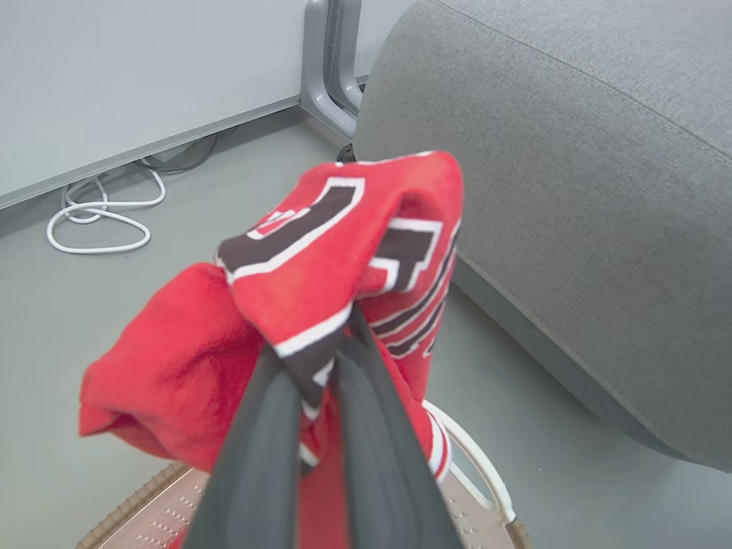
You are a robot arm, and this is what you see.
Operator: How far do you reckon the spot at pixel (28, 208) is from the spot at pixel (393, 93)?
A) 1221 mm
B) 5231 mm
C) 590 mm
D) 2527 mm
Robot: C)
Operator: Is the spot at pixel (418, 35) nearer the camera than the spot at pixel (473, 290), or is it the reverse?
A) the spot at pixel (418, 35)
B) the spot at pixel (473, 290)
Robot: A)
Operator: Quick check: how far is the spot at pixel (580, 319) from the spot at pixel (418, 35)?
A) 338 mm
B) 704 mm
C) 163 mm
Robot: A)
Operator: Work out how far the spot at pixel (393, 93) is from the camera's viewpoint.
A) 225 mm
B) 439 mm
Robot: B)
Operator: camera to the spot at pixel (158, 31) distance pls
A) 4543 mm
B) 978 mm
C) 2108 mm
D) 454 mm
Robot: D)
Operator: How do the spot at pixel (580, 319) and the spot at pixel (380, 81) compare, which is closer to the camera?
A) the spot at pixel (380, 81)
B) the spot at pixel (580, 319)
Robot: B)
